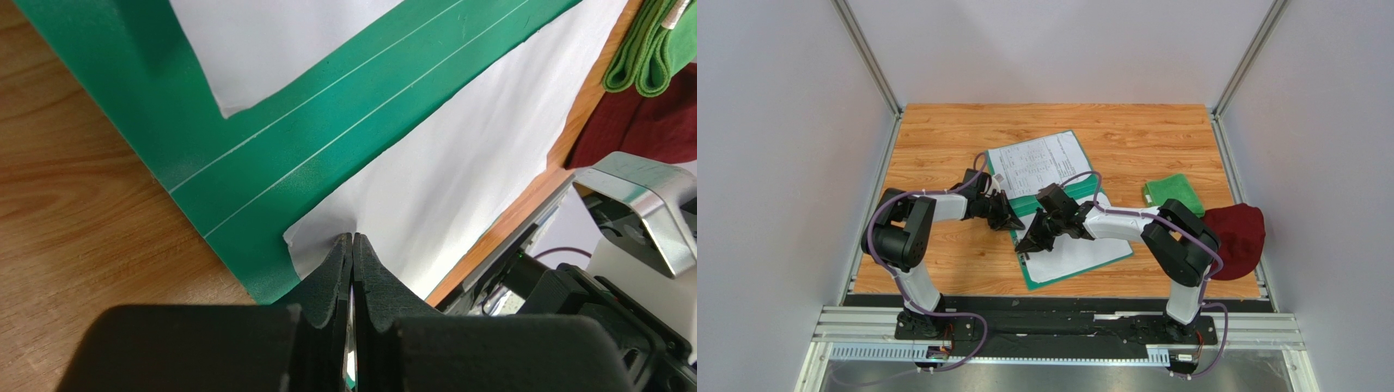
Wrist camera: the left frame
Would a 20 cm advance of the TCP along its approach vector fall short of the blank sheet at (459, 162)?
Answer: no
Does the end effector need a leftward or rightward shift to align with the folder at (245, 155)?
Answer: left
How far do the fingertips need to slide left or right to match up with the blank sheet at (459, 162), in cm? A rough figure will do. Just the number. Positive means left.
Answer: -6
